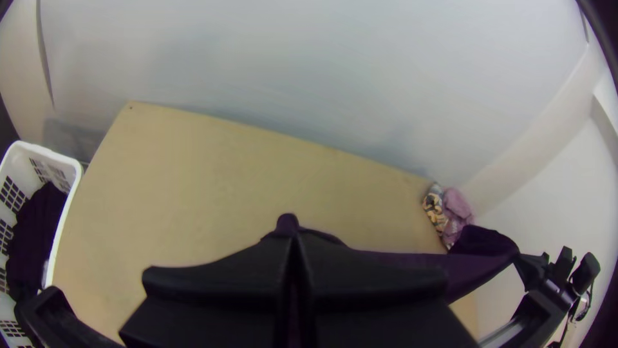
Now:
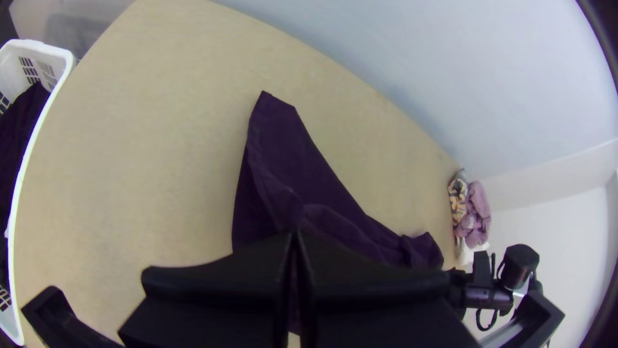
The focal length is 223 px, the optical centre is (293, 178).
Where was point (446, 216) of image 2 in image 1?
[429, 230]
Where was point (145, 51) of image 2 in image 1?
[135, 158]
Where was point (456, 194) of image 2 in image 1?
[431, 208]
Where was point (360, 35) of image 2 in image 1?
[295, 105]
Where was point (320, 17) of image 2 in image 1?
[259, 100]
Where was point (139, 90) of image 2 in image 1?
[137, 188]
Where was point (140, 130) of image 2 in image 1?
[142, 217]
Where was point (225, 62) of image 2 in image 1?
[194, 158]
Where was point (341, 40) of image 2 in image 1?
[282, 114]
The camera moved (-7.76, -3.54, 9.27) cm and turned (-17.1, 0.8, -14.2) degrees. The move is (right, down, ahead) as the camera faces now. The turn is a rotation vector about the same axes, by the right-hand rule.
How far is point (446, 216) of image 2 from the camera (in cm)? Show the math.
Same point in image 1: (429, 230)
Lens distortion: too large to triangulate
Estimated depth ≈ 56.3 cm
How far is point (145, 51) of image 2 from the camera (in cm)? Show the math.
Same point in image 1: (135, 158)
Lens distortion: too large to triangulate
Estimated depth ≈ 25.2 cm
